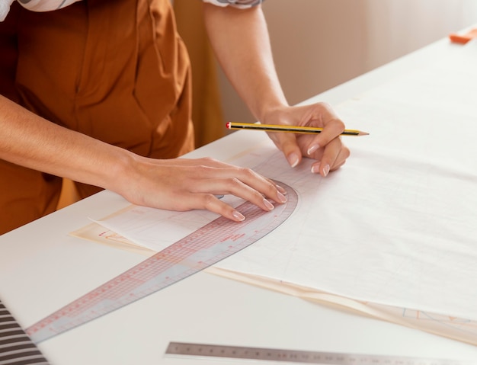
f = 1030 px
Tell me which of the yellow pencil at [288, 128] and the french curve ruler at [168, 267] sits nearer to the lens. -> The french curve ruler
Please estimate how far the french curve ruler at [168, 267] lies from the yellow pencil at [288, 128]. Use inches. -> 11.3in
Measure longest side of the yellow pencil at [288, 128]. Use inches. -> 6.8in
